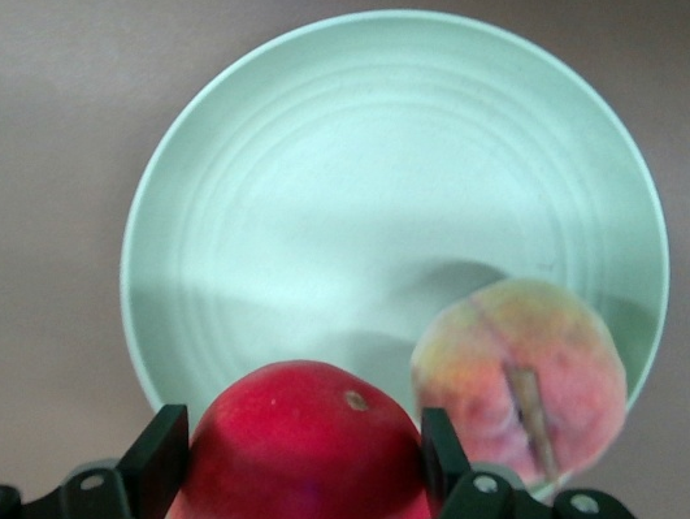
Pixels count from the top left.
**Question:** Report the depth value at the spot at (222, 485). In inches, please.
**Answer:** Roughly 5.5in.

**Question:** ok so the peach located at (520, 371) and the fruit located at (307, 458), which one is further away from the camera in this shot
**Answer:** The peach.

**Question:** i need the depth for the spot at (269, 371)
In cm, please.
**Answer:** Roughly 16.4cm.

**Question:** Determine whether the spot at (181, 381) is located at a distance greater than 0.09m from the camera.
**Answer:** Yes.

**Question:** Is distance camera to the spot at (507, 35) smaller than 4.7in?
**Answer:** No.

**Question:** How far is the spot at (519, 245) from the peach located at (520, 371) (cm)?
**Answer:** Roughly 6.9cm.

